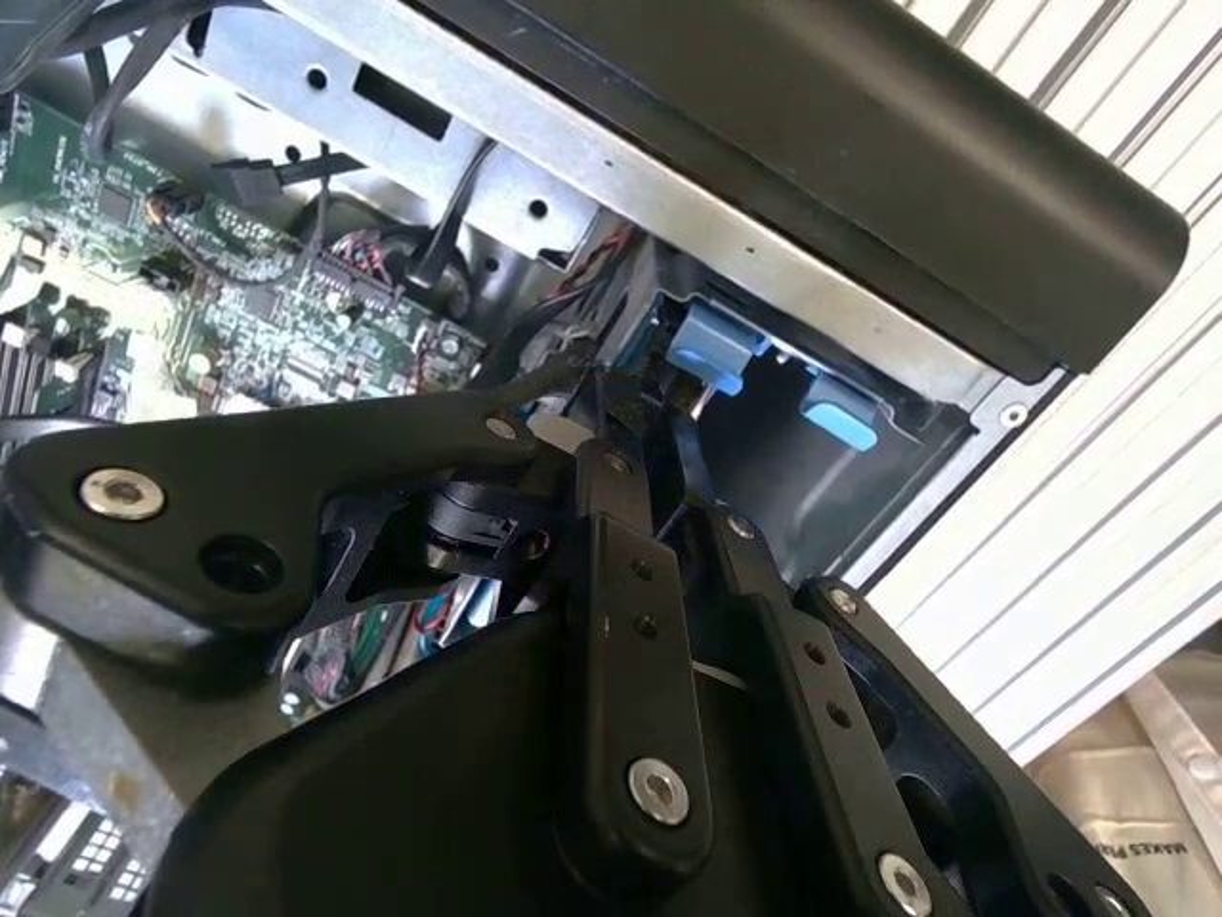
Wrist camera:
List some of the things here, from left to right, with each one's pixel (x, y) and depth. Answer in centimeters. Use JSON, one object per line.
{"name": "green circuit board", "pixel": [331, 331], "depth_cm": 29.8}
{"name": "blue plastic latch", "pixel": [711, 346], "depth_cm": 14.8}
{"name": "blue plastic latch", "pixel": [841, 409], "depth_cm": 15.3}

